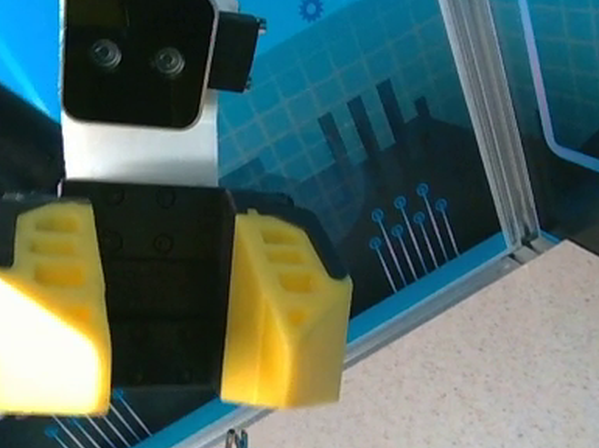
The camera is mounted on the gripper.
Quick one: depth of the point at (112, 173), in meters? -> 0.196 m
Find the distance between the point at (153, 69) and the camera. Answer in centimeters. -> 17.9 cm
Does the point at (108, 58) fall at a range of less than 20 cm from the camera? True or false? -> True
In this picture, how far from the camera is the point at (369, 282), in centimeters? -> 92.0 cm
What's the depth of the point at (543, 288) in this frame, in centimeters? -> 82.5 cm
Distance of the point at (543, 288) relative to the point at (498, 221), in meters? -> 0.161 m
